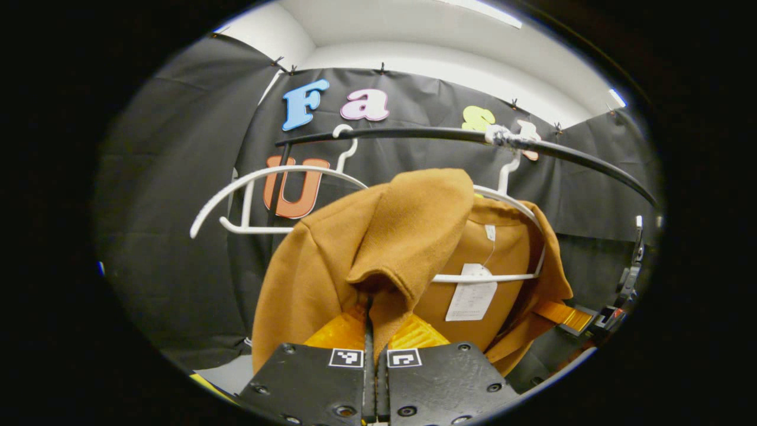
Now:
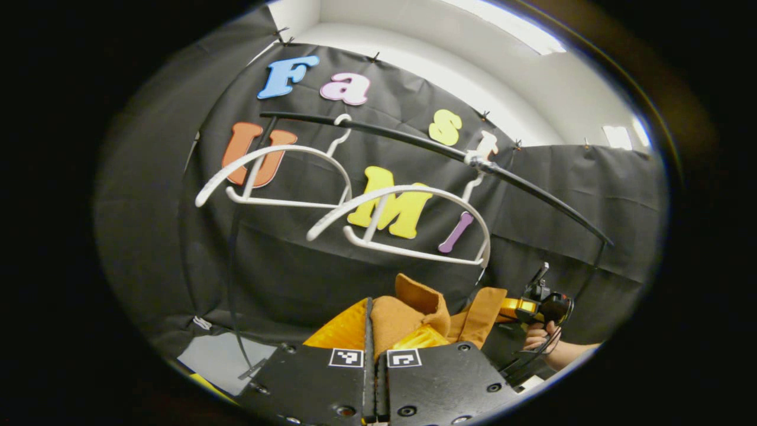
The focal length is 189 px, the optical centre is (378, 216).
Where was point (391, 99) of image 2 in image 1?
[413, 107]
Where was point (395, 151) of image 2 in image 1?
[432, 161]
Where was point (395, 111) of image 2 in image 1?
[422, 118]
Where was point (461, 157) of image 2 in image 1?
[481, 137]
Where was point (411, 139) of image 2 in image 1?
[419, 133]
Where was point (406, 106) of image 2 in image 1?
[431, 110]
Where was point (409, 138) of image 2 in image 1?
[417, 131]
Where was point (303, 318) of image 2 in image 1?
hidden
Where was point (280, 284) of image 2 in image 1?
hidden
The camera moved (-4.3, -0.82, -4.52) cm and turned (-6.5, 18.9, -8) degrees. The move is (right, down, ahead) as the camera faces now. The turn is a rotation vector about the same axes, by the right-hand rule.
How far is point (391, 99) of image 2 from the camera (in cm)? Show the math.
Match in image 1: (413, 107)
Lens distortion: too large to triangulate
Estimated depth ≈ 68.9 cm
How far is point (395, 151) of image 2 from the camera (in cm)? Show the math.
Match in image 1: (432, 161)
Lens distortion: too large to triangulate
Estimated depth ≈ 71.8 cm
